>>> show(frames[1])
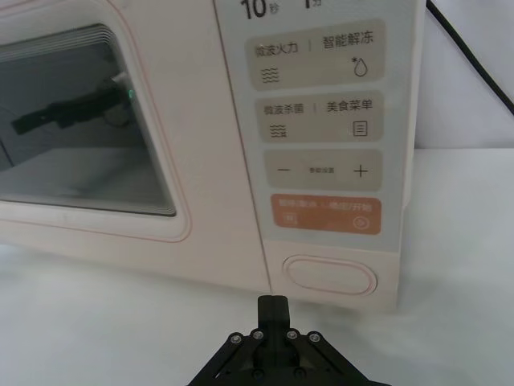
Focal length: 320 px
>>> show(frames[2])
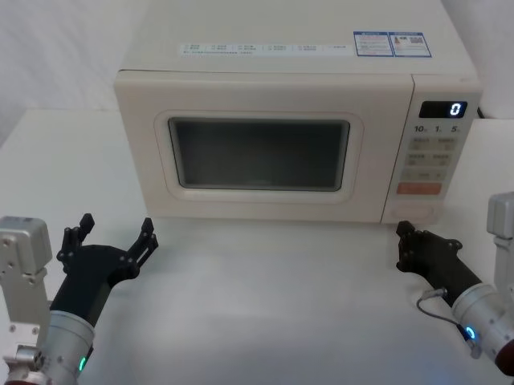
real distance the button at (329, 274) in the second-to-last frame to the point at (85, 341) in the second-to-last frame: 19 cm
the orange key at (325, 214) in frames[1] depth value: 17 cm
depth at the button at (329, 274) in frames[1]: 19 cm
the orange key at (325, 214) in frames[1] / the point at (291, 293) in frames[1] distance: 7 cm
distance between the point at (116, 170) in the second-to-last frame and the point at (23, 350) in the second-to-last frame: 15 cm
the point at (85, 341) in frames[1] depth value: 23 cm
